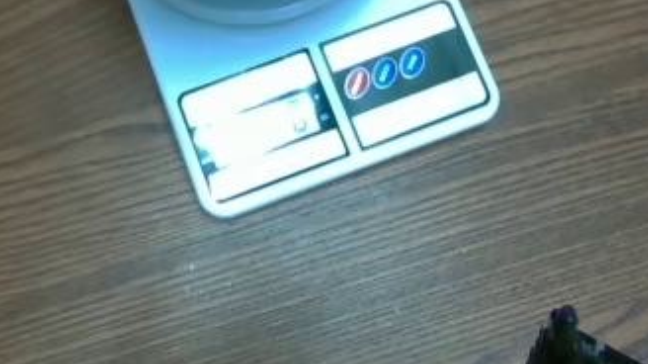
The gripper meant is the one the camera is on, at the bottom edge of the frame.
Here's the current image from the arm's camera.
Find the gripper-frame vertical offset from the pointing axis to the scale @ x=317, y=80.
down by 4.3cm
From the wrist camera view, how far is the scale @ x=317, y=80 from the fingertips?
22.4cm
